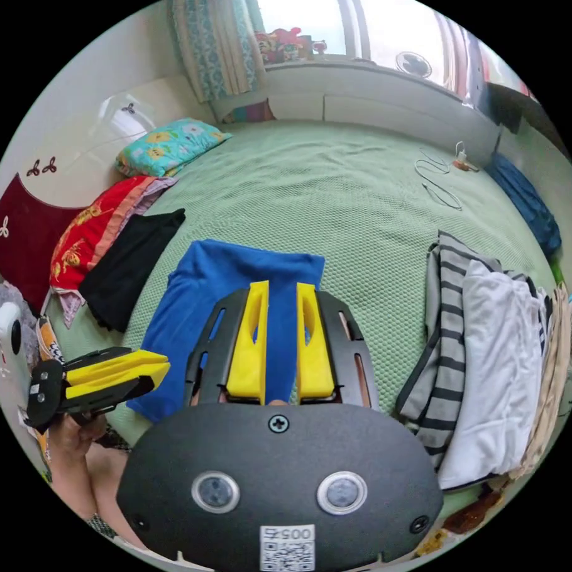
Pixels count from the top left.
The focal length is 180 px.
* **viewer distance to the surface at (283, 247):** 287 mm
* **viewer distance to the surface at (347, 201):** 338 mm
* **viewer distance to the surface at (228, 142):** 716 mm
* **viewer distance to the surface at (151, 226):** 367 mm
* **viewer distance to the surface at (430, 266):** 228 mm
